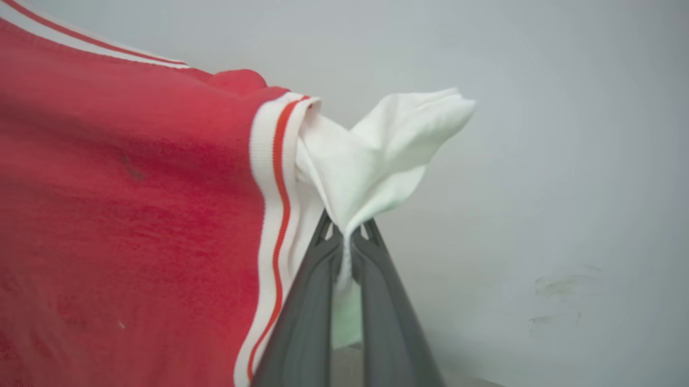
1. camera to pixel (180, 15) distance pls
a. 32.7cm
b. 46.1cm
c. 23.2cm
a
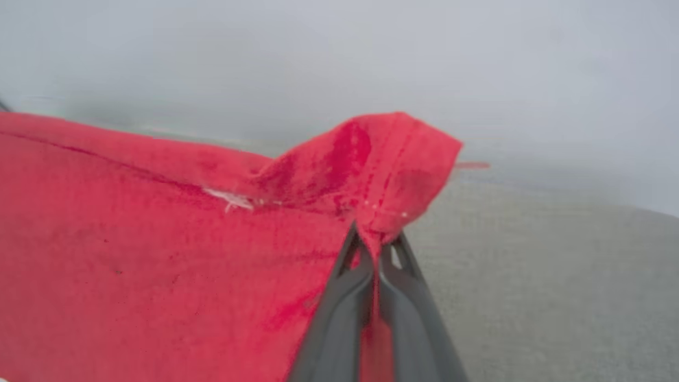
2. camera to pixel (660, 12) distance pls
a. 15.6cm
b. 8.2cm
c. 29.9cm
c
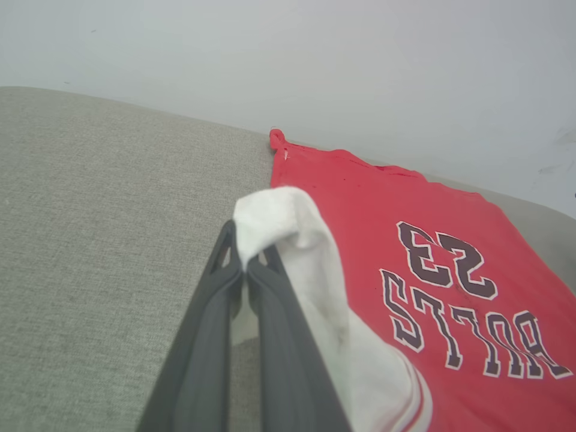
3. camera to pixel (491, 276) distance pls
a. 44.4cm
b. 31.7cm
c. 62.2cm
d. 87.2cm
b
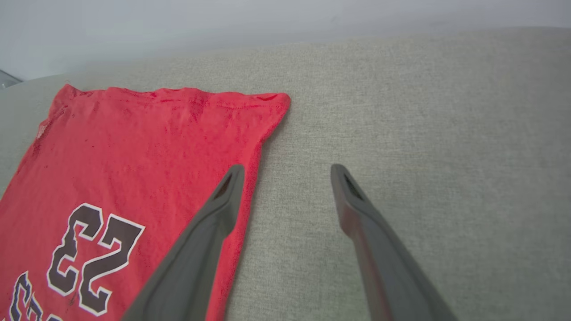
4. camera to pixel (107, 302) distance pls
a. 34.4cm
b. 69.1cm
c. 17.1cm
c
